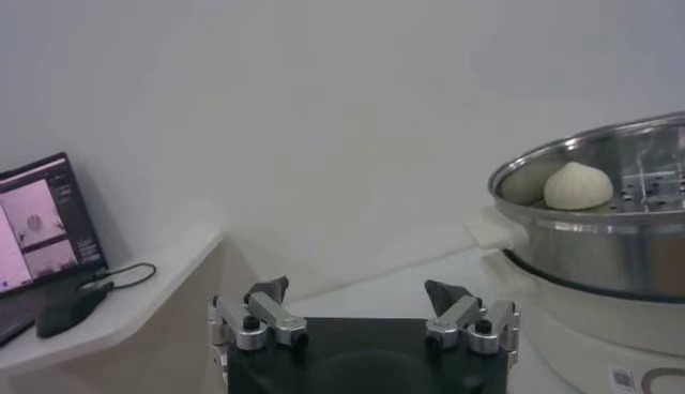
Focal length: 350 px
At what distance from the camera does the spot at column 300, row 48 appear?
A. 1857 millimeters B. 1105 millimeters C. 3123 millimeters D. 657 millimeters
D.
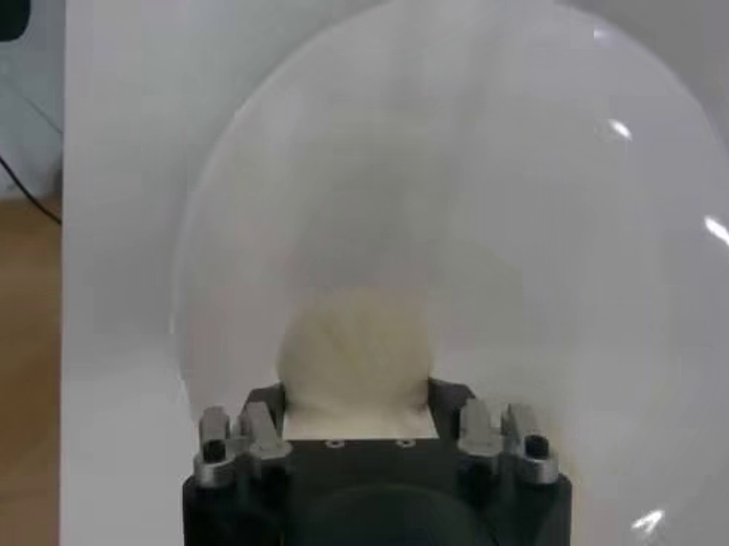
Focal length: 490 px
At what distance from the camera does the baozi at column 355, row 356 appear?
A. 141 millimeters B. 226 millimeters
B.
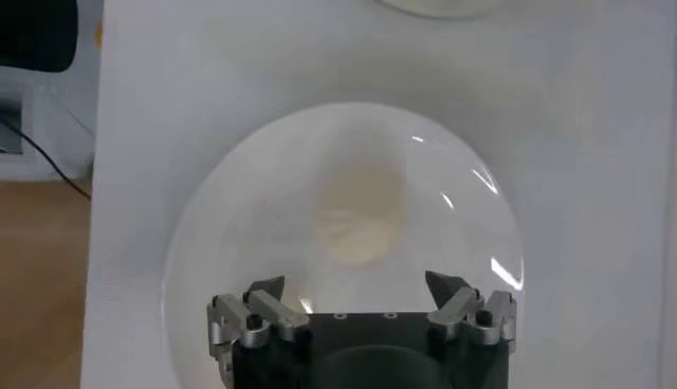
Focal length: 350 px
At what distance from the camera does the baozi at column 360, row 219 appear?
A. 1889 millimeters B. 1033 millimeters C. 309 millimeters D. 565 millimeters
C.
